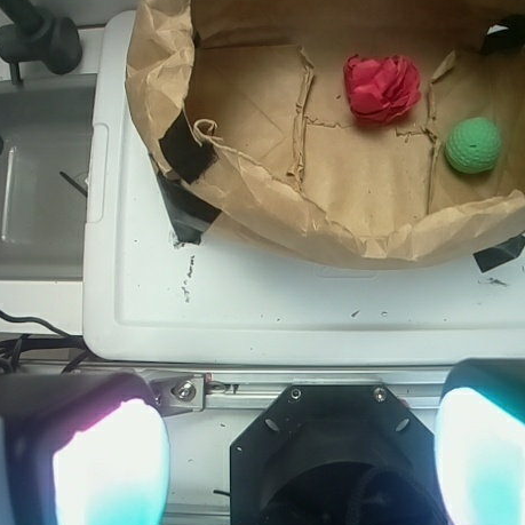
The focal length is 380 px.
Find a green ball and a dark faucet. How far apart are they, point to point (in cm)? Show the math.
Green ball: at (474, 140), depth ≈ 25.7 cm
Dark faucet: at (37, 37), depth ≈ 28.1 cm
Gap across the image ≈ 34.4 cm
Depth gap = 28.1 − 25.7 = 2.4 cm
Straight-line distance = √(gap across the image² + depth gap²) = √(34.4² + 2.4²) = 34.5 cm
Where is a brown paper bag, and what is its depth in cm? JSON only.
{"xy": [243, 119], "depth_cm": 29.3}
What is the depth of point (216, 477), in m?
0.273
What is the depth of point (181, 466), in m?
0.275
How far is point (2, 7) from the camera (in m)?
0.244
